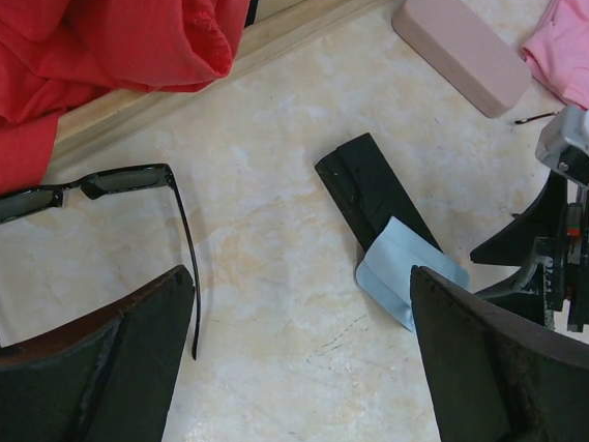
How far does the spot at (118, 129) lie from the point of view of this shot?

around 319 millimeters

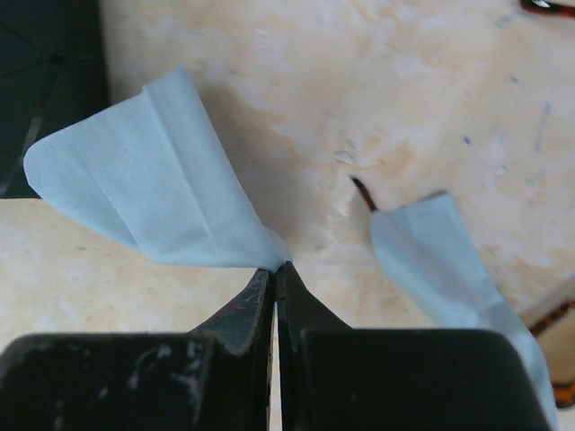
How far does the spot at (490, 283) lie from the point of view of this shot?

around 192 millimeters

